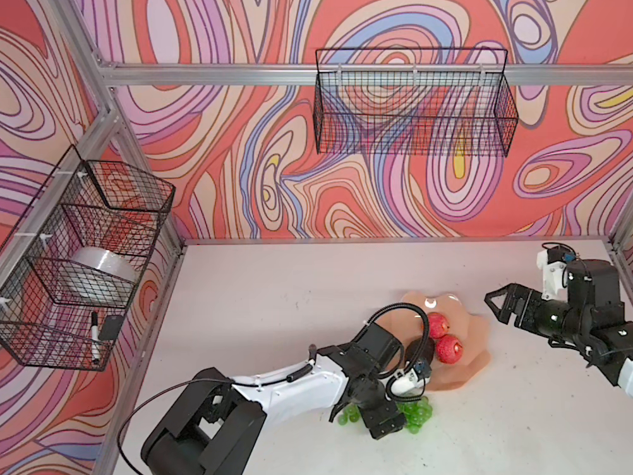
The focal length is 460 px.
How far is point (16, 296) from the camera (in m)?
0.672
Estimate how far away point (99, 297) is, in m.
0.756
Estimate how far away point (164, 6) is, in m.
0.842
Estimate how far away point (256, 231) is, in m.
1.253
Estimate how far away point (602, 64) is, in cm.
94.1
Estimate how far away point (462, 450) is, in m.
0.881
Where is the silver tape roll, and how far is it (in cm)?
(119, 269), 74.5 cm
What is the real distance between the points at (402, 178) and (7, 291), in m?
0.809
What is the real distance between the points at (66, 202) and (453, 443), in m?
0.808
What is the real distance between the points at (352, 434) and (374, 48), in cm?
76.3
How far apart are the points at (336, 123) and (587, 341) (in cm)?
71.0
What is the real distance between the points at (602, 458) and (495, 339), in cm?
31.2
